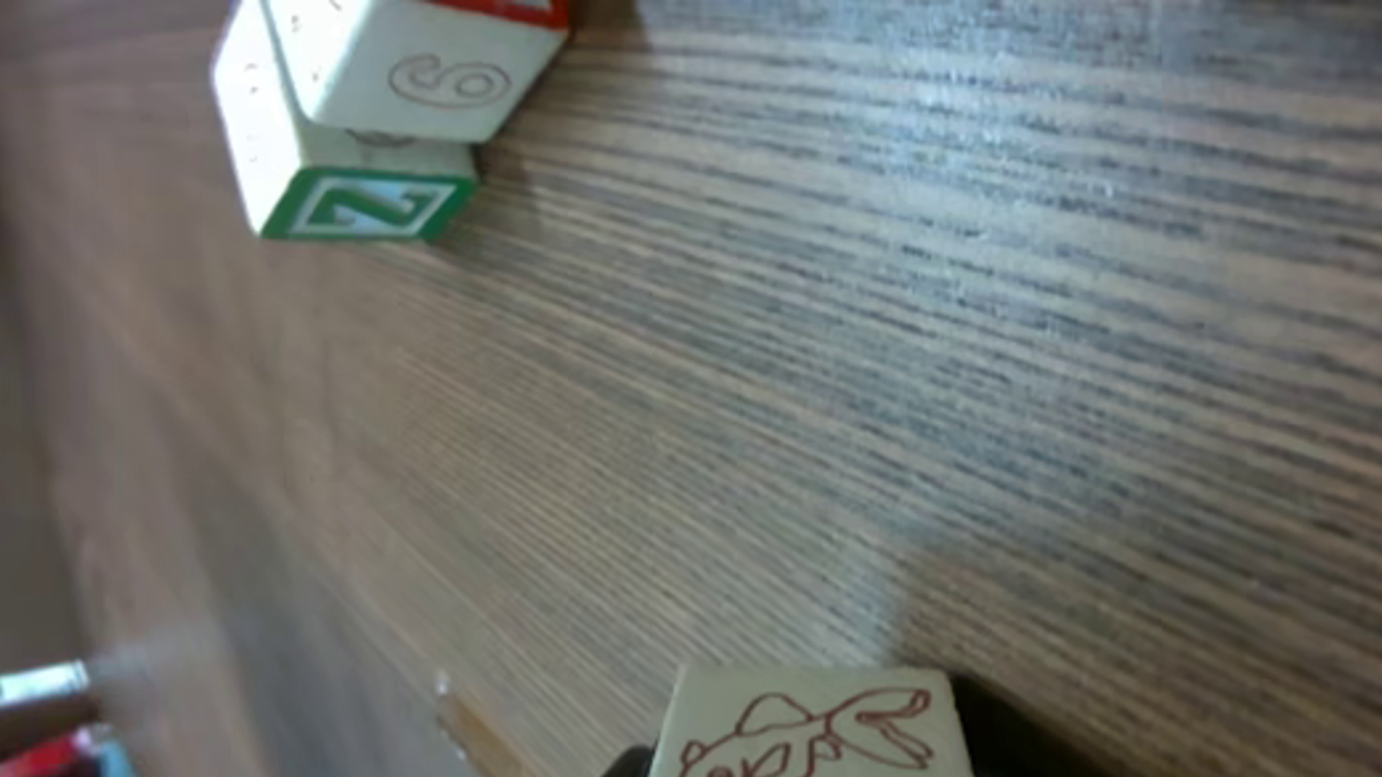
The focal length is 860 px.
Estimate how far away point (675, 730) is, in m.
0.084
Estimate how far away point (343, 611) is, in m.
0.241
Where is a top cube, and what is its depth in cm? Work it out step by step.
Location: (412, 67)
Opposite edges: (287, 71), (539, 71)
Size in pixels = 539 - 287 = 252 px
Real size ≈ 3.5 cm
Distance from the camera = focal length · real size / size in pixels = 860 · 3.5 / 252 = 11.9 cm
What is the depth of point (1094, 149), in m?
0.078
